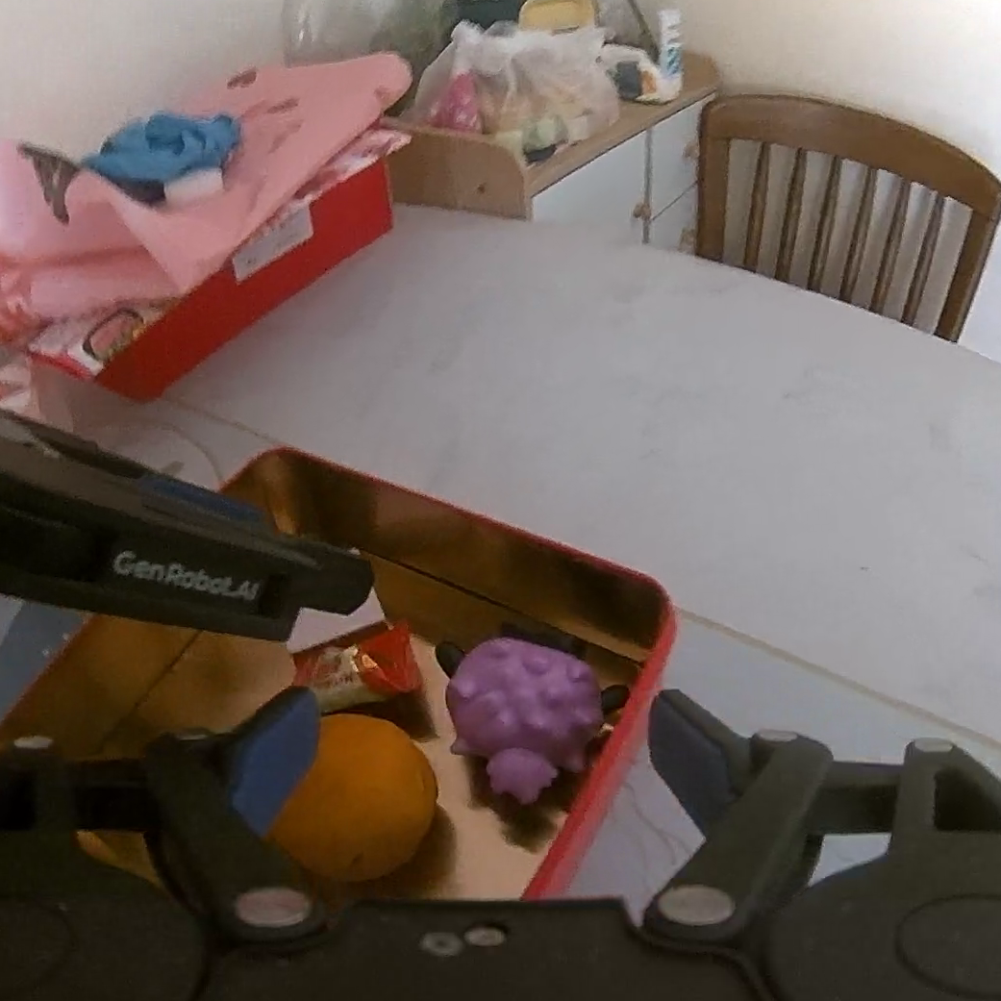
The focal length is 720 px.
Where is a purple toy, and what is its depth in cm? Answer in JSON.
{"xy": [526, 704], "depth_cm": 21.3}
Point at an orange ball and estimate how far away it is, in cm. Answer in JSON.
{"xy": [360, 813], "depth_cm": 19.3}
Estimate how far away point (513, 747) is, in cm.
21.3
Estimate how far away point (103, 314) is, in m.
0.319
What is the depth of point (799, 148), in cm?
85.3
